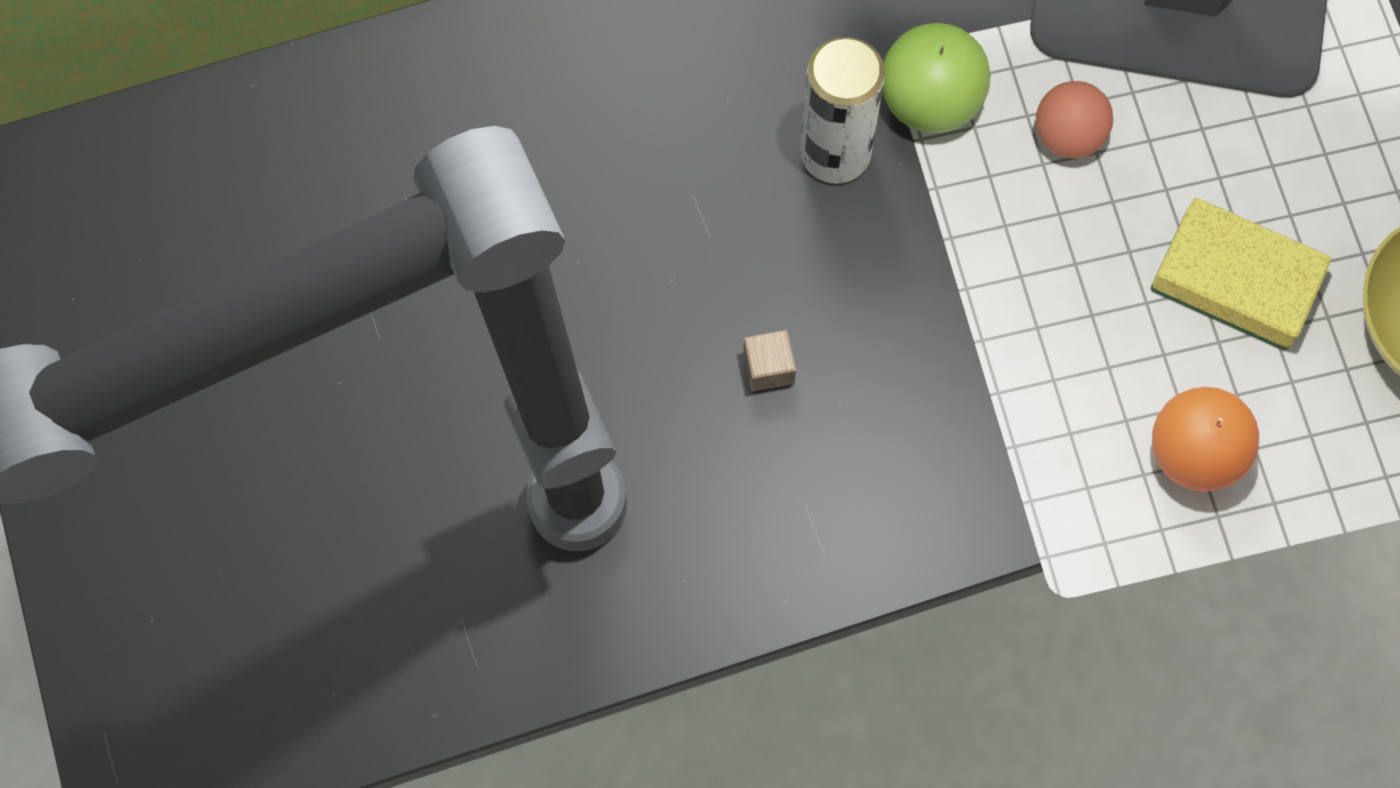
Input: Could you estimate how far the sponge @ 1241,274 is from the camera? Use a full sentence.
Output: From the lens, the sponge @ 1241,274 is about 142cm away.
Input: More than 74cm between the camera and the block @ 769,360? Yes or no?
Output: Yes.
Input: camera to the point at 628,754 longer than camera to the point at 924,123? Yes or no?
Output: Yes.
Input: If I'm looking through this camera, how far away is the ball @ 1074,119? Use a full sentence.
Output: In this image, the depth of the ball @ 1074,119 is roughly 143cm.
